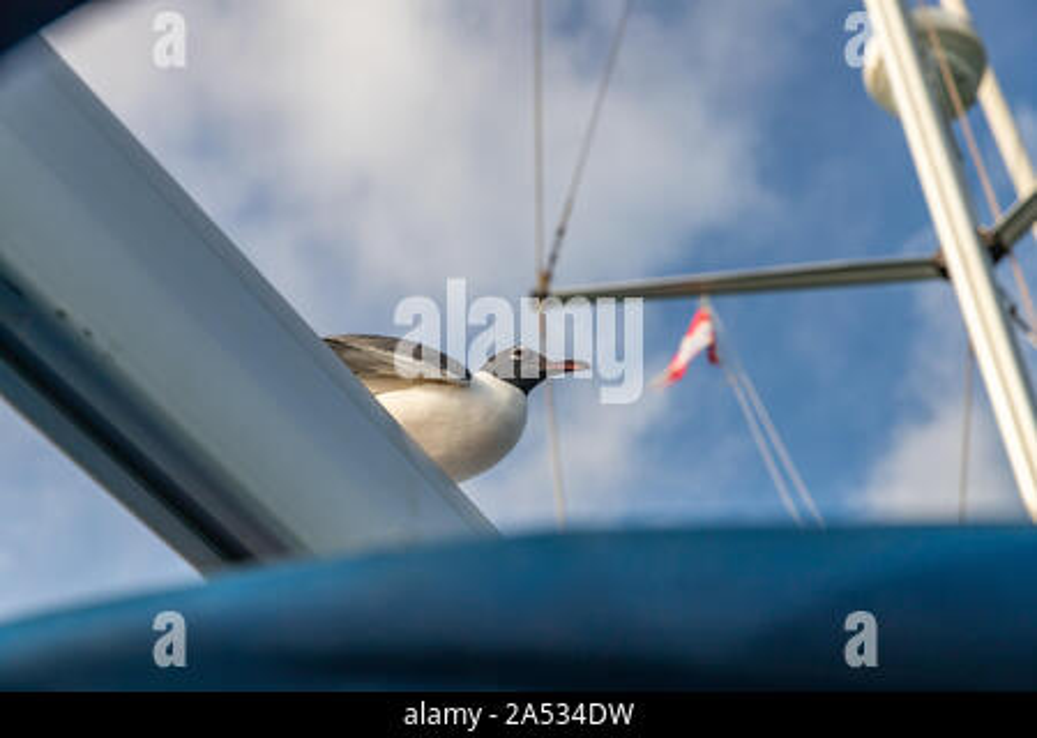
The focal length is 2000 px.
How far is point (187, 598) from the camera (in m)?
0.949
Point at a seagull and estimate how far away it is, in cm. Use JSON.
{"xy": [450, 395], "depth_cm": 187.2}
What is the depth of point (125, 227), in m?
1.130
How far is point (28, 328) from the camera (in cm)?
110.8
